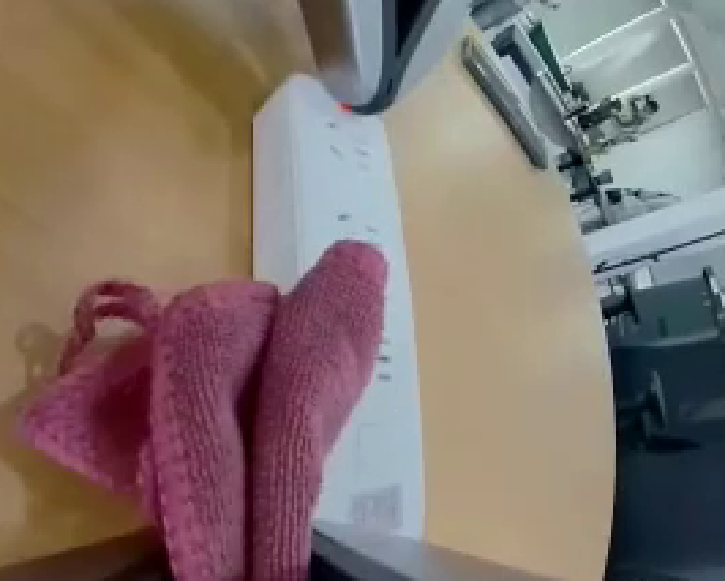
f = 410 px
<question>From where this photo was taken, how far away is the spot at pixel (530, 505) in cm?</question>
<answer>Approx. 27.8 centimetres</answer>
<question>The spot at pixel (104, 181) is how far from the spot at pixel (581, 25) in cm?</question>
<answer>Approx. 752.5 centimetres</answer>
<question>How far from the camera would you say the spot at pixel (104, 181) is in cm?</question>
<answer>Approx. 11.4 centimetres</answer>
<question>Is the spot at pixel (581, 25) at less than 890 centimetres from the camera? Answer yes or no.</question>
<answer>Yes</answer>
<question>Which lies at a shorter distance from the camera: the spot at pixel (486, 129) or the spot at pixel (34, 45)?</question>
<answer>The spot at pixel (34, 45)</answer>
